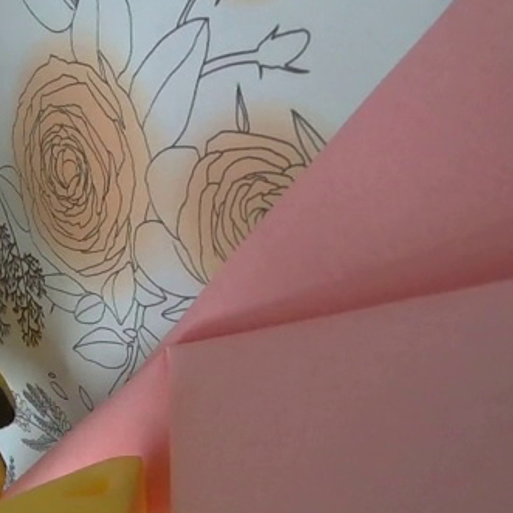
Gripper needs to face the pink-red paper near (507, 154). What's the shift across and up/down, in meters?
Right: 0.029 metres and up: 0.056 metres
How far is the pink paper near (451, 456) displaced sideways from the gripper fingers, in meters?
Right: 0.023 metres
wrist camera: gripper needs up or down to point at the pink paper near (451, 456)?
Up
